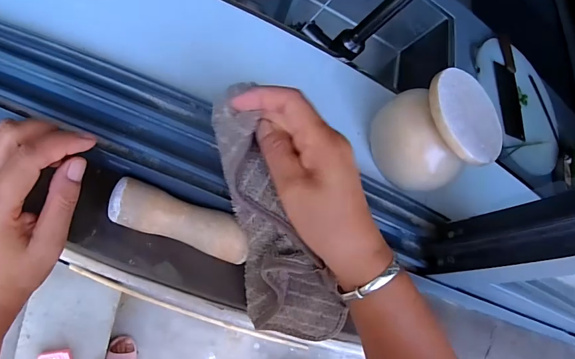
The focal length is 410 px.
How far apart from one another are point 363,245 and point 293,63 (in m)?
0.20

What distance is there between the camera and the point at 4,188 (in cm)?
19.5

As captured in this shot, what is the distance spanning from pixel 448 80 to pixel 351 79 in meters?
0.12

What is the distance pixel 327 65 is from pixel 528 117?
2.568ft

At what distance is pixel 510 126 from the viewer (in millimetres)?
878

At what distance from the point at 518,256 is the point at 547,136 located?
86.6 centimetres

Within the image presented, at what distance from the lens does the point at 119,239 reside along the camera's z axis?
323 mm

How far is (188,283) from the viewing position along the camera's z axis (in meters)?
0.33

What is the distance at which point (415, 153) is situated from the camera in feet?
1.23

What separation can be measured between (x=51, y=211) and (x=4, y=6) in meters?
0.22

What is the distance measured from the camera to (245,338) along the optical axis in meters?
1.35

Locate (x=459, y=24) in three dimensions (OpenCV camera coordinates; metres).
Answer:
(0.449, -0.401, 0.940)

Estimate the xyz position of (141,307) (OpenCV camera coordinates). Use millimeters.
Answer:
(-461, 407, 1198)

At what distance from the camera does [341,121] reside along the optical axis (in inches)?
16.01

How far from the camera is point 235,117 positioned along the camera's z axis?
0.958 ft

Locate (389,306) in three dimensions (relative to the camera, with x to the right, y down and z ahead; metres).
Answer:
(0.073, 0.088, 0.273)

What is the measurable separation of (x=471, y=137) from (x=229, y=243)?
223 mm

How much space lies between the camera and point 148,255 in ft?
1.07
